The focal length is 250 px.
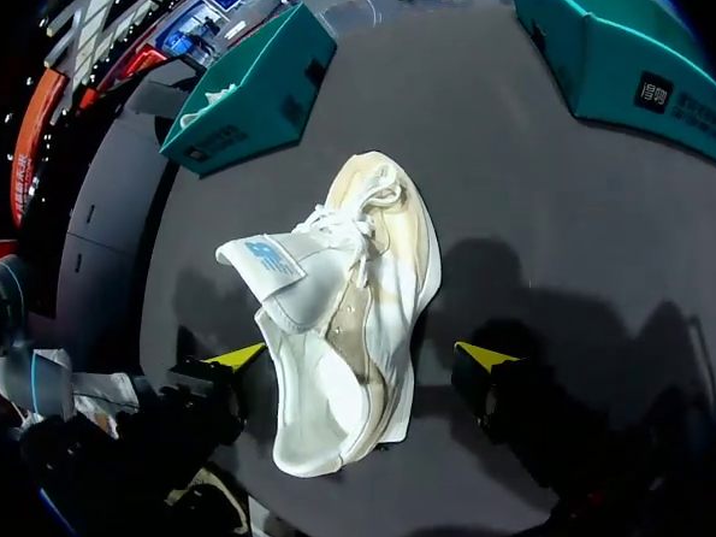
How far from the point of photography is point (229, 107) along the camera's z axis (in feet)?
0.937

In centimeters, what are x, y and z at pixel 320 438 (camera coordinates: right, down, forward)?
(-2.6, 11.9, 14.8)

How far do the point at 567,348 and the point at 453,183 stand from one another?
0.646 ft

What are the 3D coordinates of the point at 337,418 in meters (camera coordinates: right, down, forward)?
(-0.015, 0.107, 0.159)

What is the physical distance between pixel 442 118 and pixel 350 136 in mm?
127

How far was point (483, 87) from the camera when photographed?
0.779ft

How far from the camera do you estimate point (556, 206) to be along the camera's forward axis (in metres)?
0.183

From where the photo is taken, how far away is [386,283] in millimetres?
181

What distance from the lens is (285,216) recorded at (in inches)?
13.47

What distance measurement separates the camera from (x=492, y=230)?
212 millimetres

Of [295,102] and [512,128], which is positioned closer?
[512,128]

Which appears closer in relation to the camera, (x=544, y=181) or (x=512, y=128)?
(x=544, y=181)

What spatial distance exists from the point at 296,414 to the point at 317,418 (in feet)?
0.048

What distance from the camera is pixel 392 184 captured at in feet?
0.653

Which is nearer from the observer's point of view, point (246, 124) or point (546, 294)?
point (546, 294)

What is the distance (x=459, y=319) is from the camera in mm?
213

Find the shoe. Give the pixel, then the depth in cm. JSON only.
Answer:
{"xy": [354, 305], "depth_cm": 15.3}

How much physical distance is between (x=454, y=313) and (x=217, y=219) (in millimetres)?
449
